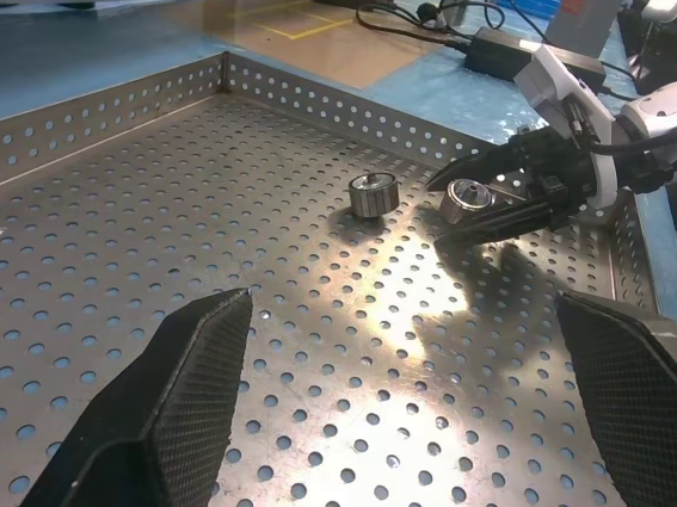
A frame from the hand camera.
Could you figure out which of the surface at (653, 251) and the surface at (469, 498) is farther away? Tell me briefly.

The surface at (653, 251) is further.

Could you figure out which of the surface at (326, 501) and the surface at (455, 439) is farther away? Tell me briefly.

The surface at (455, 439) is further.

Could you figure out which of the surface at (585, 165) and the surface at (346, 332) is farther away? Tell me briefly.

The surface at (585, 165) is further.

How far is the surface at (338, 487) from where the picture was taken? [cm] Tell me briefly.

18.3cm.

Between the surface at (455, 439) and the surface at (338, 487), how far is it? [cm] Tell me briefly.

Close to 5.9cm.

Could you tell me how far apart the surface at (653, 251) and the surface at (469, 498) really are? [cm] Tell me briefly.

My estimate is 29.7cm.

